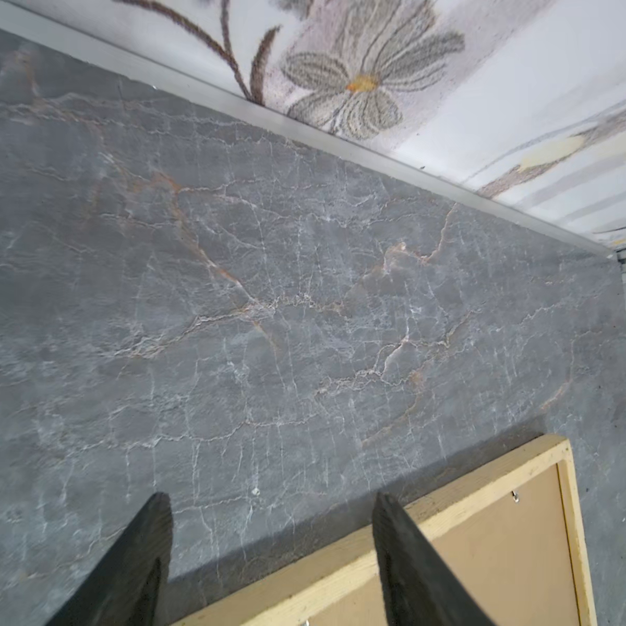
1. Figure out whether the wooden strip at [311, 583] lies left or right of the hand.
Right.
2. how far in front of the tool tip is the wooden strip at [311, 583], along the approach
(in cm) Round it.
4cm.
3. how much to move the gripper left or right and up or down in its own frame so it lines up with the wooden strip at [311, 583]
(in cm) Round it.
Right: 2cm, down: 11cm.
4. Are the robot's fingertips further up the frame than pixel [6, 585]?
Yes.
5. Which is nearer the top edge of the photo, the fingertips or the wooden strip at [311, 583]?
The fingertips.
